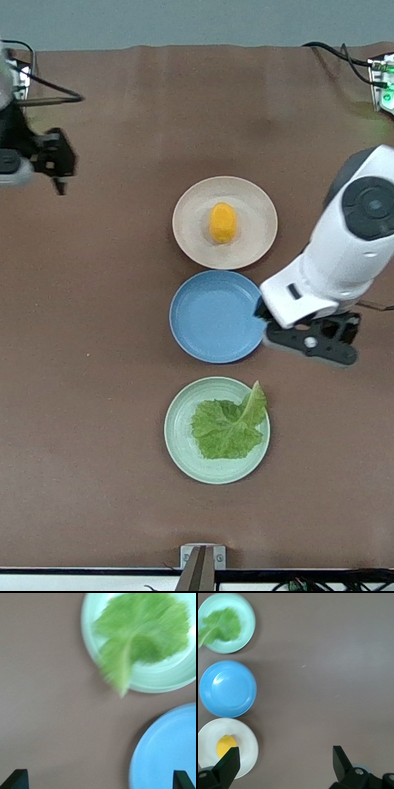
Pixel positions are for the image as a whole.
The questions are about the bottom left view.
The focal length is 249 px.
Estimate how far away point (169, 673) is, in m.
0.352
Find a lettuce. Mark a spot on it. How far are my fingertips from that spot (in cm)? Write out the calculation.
Where the fingertips would meet: at (100, 784), depth ≈ 16.4 cm
Lettuce: at (143, 632), depth ≈ 34.1 cm
Forward = object depth - fingertip depth = 34.1 - 16.4 = 17.7 cm
Right of the fingertips ≈ 4.8 cm
Down from the fingertips ≈ -14.1 cm
Distance = √(forward² + right² + down²) = √(17.7² + 4.8² + (-14.1)²) = 23.1 cm
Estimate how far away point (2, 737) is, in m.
0.354
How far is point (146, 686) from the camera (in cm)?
34.4
